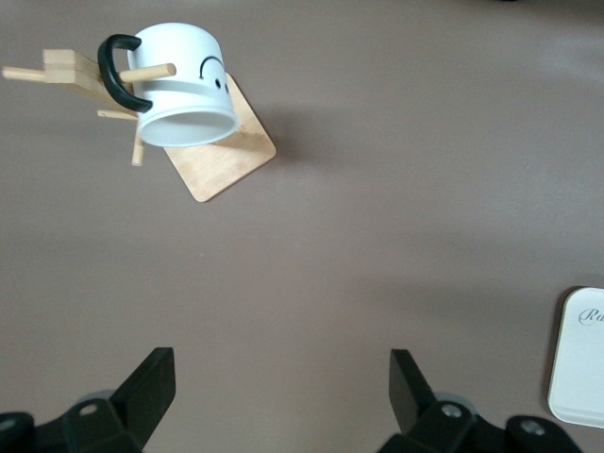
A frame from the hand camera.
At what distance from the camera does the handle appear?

27.6 centimeters

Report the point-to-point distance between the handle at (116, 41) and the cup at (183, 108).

6.6 centimeters

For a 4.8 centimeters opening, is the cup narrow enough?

no

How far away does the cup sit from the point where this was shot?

31.0 centimeters

